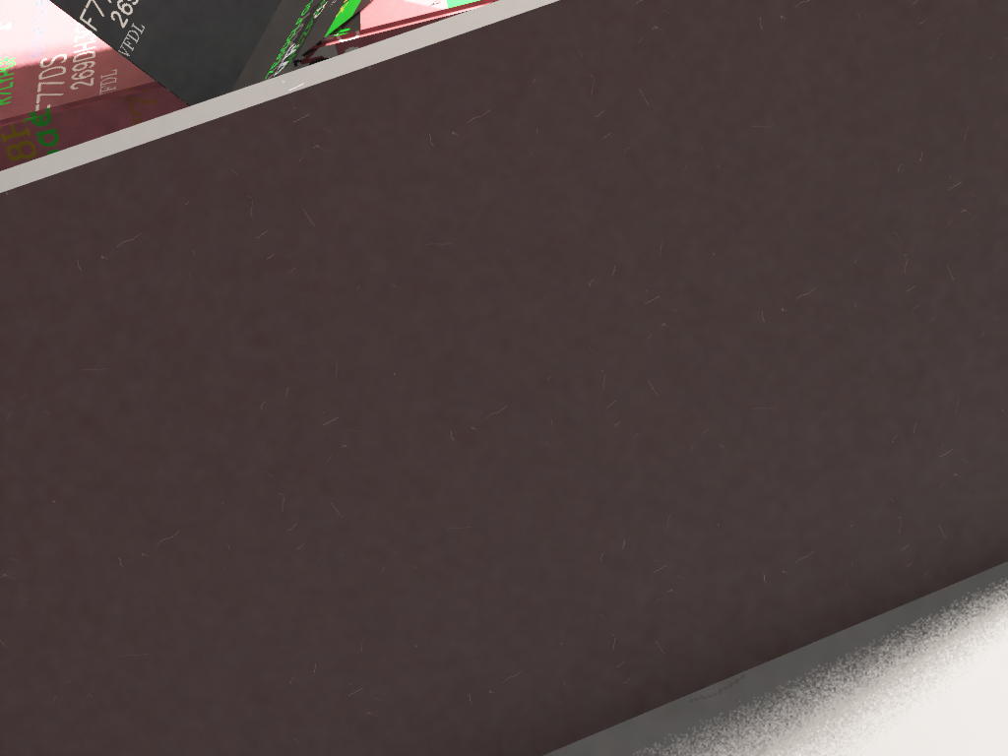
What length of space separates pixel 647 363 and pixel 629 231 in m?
0.03

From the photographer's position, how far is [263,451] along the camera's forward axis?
0.70 meters

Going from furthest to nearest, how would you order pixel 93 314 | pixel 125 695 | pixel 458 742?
pixel 458 742
pixel 125 695
pixel 93 314

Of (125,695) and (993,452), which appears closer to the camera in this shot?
(125,695)

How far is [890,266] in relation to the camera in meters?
0.75

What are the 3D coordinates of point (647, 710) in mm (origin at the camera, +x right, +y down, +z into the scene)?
(28, 64, 786)

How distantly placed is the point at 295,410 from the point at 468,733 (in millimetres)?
96

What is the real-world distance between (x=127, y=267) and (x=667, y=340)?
0.381 feet

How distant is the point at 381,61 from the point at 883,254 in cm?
12.7

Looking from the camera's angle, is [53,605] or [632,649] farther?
[632,649]

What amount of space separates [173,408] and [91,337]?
0.96 inches

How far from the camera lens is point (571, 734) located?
779 millimetres

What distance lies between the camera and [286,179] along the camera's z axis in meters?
0.67

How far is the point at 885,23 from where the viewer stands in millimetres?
715

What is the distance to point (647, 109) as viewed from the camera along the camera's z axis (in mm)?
698

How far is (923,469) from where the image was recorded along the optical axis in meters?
0.79

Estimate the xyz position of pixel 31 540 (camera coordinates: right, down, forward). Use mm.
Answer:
(-80, 27, 683)

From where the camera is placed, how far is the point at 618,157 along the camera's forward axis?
0.70 meters

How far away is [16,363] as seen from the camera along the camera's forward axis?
0.66 m

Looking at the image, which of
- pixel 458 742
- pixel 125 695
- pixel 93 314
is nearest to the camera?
pixel 93 314

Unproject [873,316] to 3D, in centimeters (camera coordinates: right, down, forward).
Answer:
(6.9, -1.1, 75.5)

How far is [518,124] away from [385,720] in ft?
0.42

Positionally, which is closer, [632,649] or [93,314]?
[93,314]
